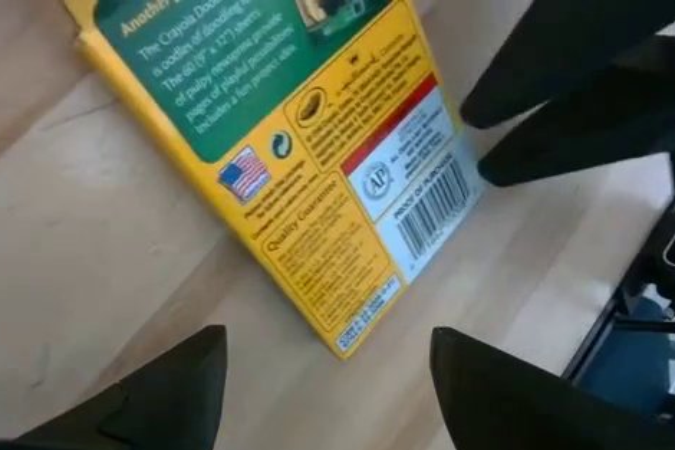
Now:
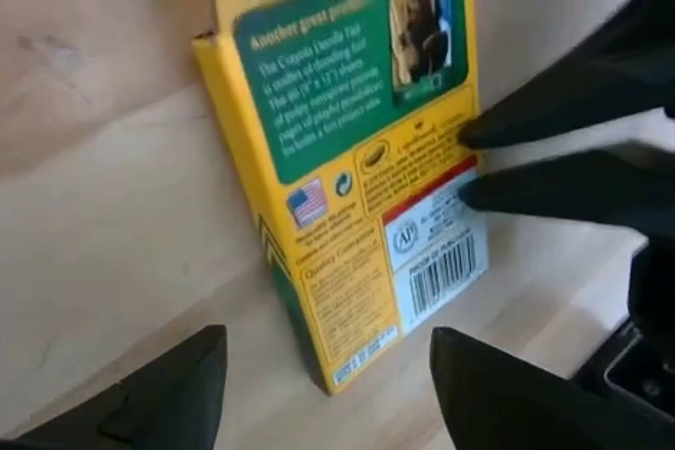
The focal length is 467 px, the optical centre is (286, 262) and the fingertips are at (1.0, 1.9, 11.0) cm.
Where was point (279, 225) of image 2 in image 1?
[219, 204]
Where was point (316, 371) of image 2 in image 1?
[320, 338]
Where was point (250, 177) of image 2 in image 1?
[175, 162]
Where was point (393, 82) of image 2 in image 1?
[305, 23]
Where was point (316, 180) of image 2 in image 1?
[247, 149]
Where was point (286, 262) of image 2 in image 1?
[243, 239]
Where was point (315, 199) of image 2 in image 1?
[252, 169]
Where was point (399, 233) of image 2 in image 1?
[368, 179]
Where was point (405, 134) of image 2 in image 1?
[340, 74]
